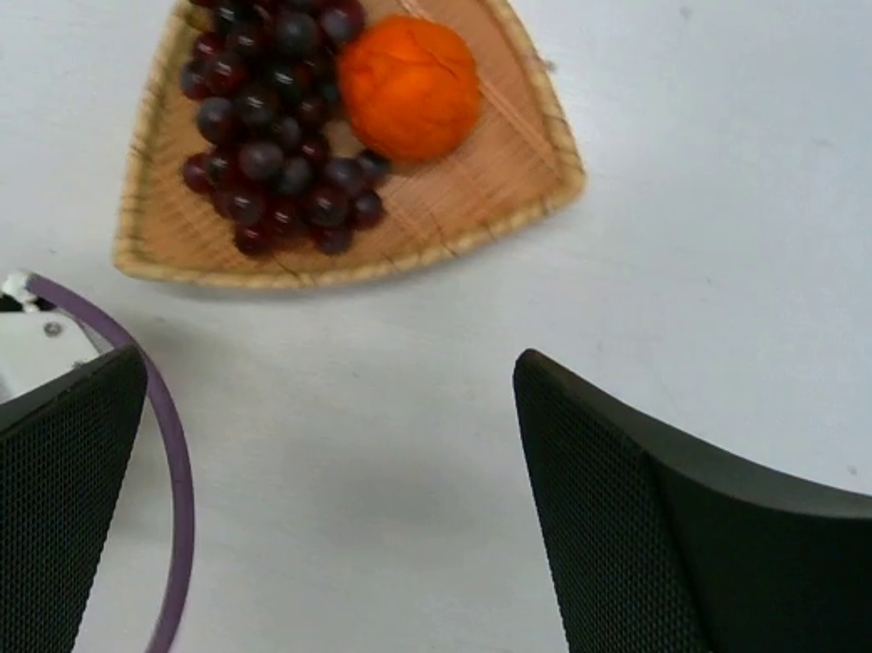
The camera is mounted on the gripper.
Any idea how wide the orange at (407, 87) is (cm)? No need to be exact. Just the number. 6
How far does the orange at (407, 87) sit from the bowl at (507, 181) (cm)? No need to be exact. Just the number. 7
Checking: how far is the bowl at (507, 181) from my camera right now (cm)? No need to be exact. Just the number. 32
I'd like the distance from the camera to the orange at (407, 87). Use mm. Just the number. 284
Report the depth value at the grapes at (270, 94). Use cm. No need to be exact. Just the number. 28
